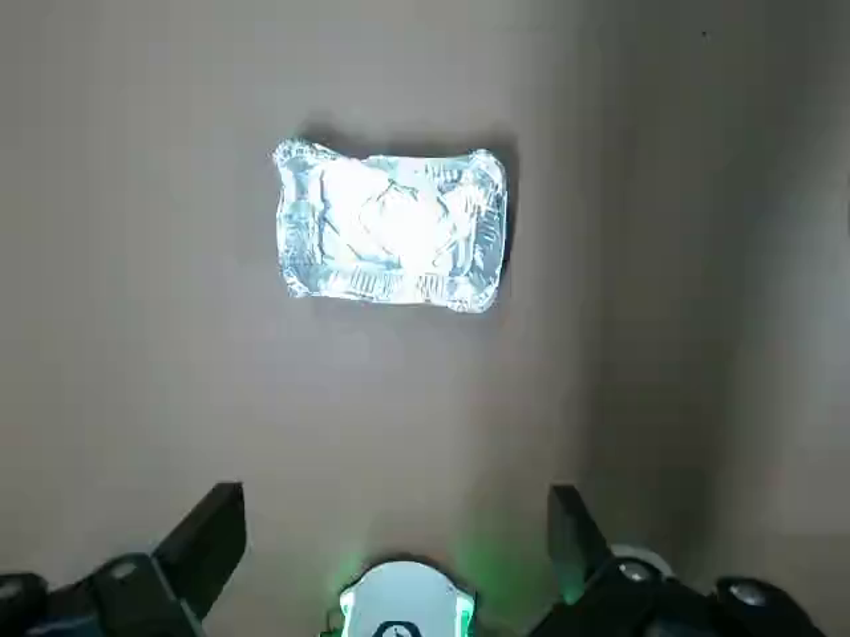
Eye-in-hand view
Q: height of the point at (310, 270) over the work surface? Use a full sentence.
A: Measured up from the work surface, the point at (310, 270) is at 3.0 cm.
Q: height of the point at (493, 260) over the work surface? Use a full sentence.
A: Relative to the work surface, the height of the point at (493, 260) is 3.3 cm.
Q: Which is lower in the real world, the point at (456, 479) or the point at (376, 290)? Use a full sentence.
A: The one that's lower is the point at (456, 479).
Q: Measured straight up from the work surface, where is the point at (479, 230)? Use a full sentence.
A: The point at (479, 230) is 2.1 cm above the work surface.
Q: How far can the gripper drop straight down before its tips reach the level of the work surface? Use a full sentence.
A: To bring its tips level with the work surface, the hand must descend 42.0 cm.
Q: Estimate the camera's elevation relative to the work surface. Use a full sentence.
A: The lens's height over the work surface is 54.8 cm.
